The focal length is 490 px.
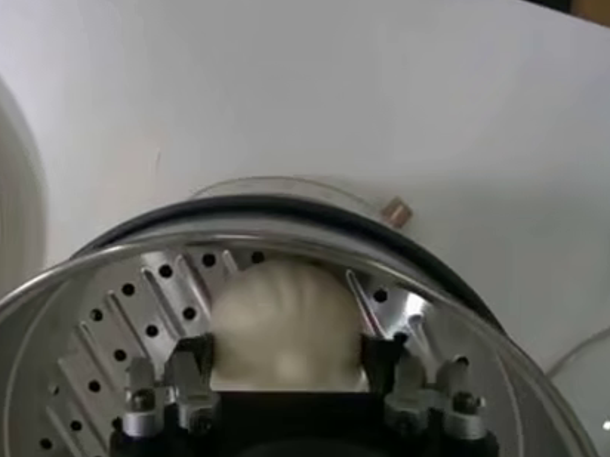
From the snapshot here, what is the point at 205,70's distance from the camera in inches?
14.27

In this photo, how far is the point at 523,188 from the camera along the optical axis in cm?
38.5

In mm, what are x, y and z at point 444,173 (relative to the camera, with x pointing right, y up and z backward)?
(105, 41, -382)

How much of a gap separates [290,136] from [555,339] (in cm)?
26.8

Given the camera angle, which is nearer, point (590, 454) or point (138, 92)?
point (590, 454)

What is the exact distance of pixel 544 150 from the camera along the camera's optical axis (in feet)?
1.244

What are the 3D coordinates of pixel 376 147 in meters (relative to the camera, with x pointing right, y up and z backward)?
(0.053, 0.061, -0.377)

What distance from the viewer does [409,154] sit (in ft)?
1.241

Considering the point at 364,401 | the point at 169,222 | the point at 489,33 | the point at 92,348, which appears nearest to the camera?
the point at 364,401

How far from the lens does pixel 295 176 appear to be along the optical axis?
38.0 centimetres

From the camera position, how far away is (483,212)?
388 mm

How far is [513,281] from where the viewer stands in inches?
15.73

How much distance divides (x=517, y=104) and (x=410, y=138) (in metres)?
0.080

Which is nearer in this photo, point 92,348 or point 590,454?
point 590,454

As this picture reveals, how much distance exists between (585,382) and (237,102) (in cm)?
35.9

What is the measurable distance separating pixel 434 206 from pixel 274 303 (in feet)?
0.648

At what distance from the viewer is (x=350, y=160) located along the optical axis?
37.8 centimetres
